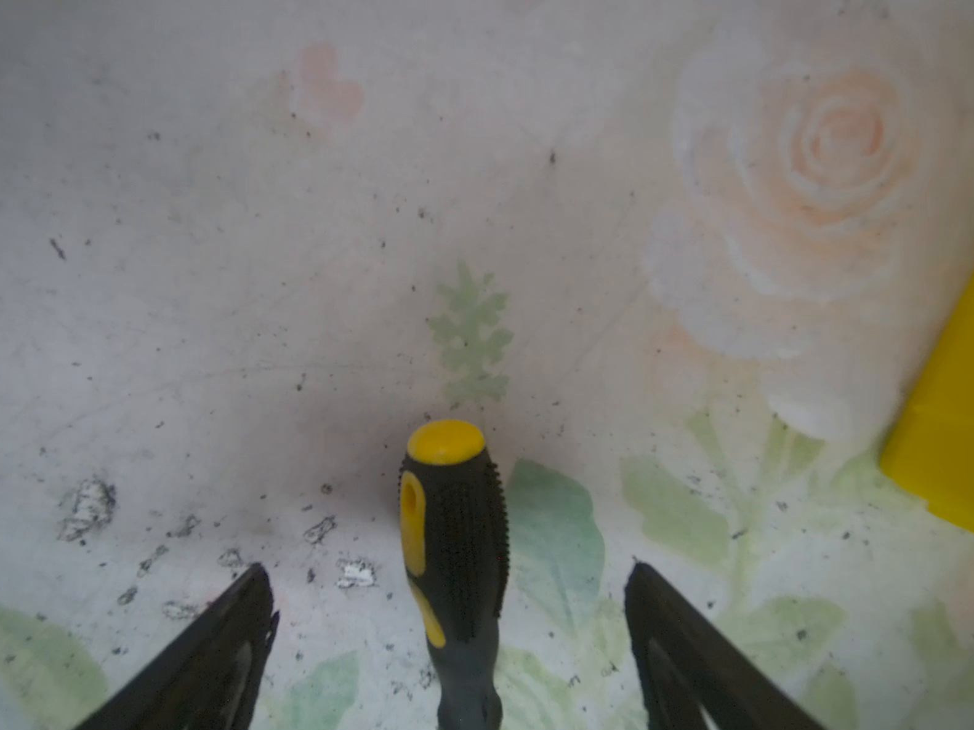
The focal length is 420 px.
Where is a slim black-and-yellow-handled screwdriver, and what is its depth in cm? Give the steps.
Position in the image: (451, 490)
Edges: (408, 583), (507, 576)
Apparent size = √((507 − 408)² + (583 − 576)²) = 99 px
True size ≈ 2.3 cm
Distance = focal length × true size / apparent size = 420 × 2.3 / 99 = 9.8 cm
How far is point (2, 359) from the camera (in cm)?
9.8
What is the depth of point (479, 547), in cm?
9.3
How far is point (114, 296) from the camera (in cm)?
9.9
